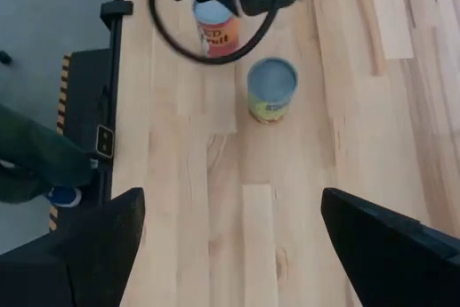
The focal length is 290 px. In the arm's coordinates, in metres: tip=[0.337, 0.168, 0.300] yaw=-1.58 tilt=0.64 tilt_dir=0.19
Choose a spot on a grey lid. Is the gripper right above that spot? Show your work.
Grey lid: at (272, 76)
Going straight down, the gripper lands at: (251, 218)
Offset right in the picture ≈ 0.034 m
Offset up in the picture ≈ 0.171 m
Picture right, in the arm's axes = (cos(yaw), sin(yaw)) = (cos(-1.58), sin(-1.58)) = (-0.009, -1.000)
Picture up, in the arm's axes = (-sin(yaw), cos(yaw)) = (1.000, -0.009)
Move = offset right * picture right + offset up * picture up = 0.034 * (-0.009, -1.000) + 0.171 * (1.000, -0.009) = (0.171, -0.036) m
Target = tip + move = (0.337, 0.168) + (0.171, -0.036) = (0.508, 0.132) m
Distance to move = sqrt(0.171^2 + (-0.036)^2) = 0.175 m
Lined up (within 0.02 m)? 0.175 >= 0.02, so no
